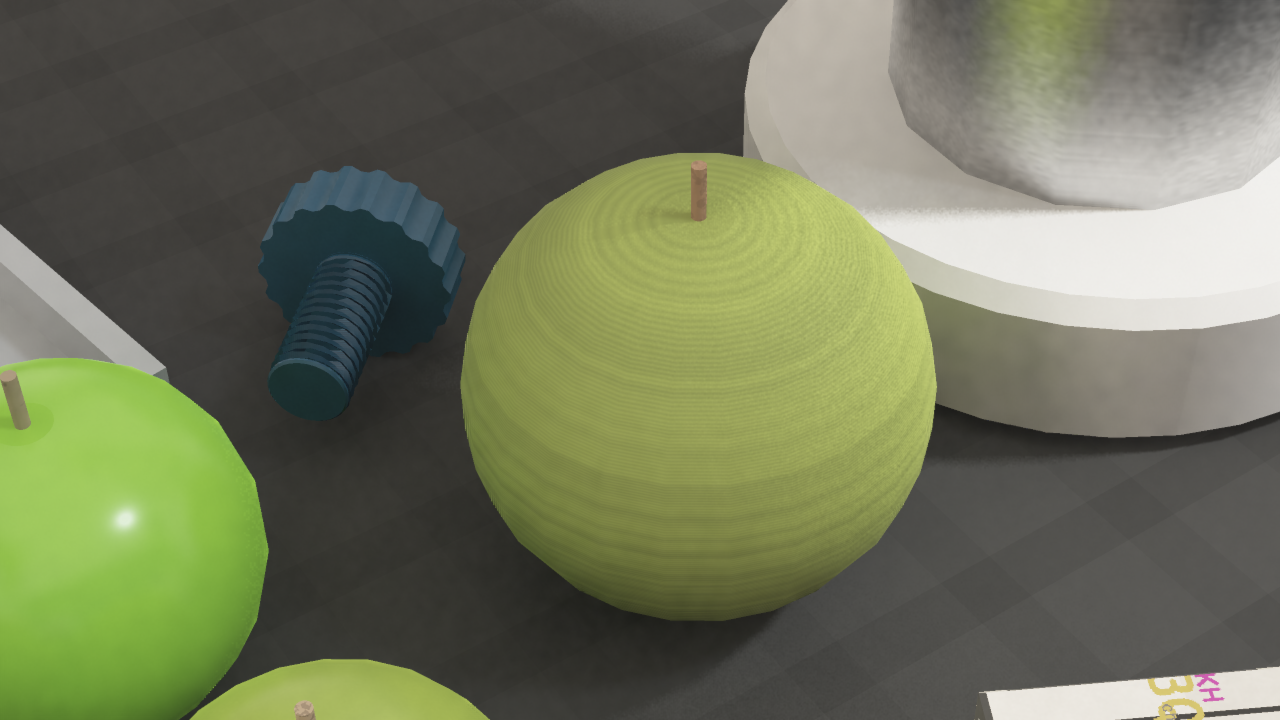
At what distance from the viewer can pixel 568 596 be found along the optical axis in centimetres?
37.3

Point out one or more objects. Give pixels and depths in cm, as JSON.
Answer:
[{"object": "bolt", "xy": [353, 282], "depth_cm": 39.6}]

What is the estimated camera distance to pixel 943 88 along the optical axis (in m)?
0.399

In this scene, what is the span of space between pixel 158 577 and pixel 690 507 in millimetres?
81

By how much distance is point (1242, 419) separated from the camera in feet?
1.297

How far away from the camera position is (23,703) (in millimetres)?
315

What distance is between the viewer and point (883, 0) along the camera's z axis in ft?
1.466

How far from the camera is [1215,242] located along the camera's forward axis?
387 millimetres

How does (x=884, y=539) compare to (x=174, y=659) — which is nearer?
(x=174, y=659)

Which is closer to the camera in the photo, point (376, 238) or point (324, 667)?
point (324, 667)

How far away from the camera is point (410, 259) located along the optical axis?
400 mm

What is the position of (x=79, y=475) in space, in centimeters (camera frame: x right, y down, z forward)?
(-8.4, 1.7, 31.5)

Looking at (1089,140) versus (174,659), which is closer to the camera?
(174,659)

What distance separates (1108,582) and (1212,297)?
5.4cm

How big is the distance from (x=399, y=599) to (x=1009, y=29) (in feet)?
0.489

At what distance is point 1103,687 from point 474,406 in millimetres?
119

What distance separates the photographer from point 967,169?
15.84 inches

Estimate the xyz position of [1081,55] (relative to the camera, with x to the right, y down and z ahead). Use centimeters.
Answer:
(7.8, -5.4, 37.3)
